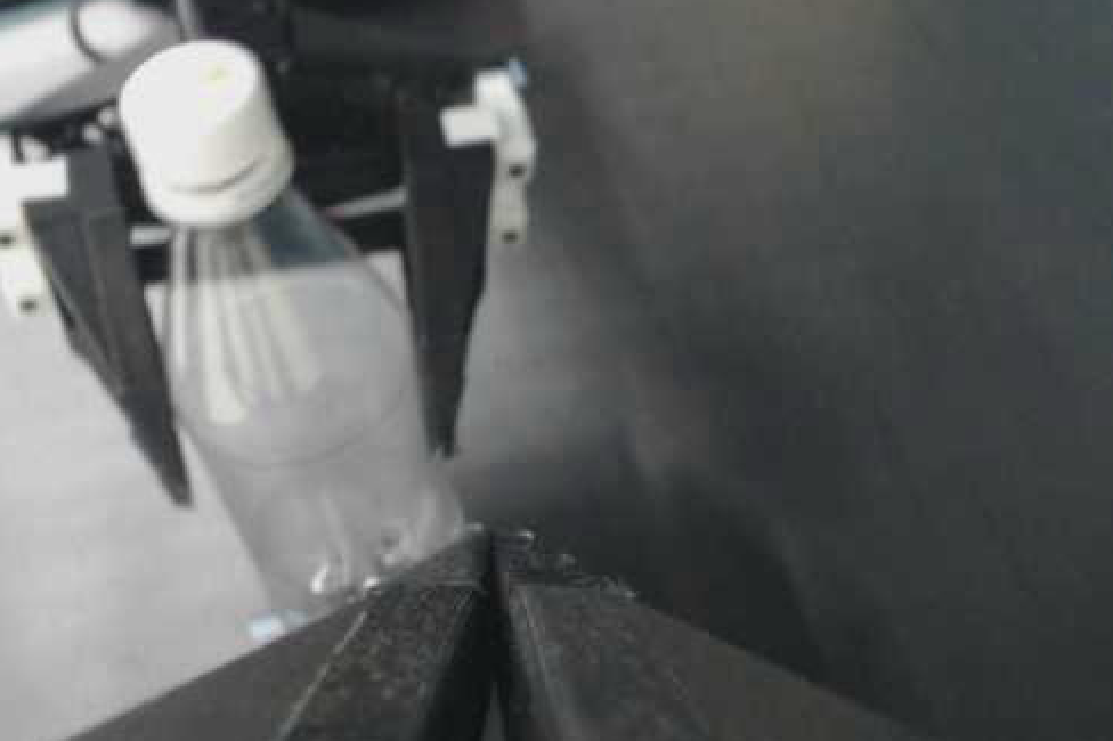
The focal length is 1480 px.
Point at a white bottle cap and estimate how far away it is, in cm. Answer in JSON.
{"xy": [199, 117], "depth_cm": 33.2}
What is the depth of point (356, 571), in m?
0.440
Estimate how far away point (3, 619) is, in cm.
51.6
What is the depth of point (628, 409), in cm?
52.0
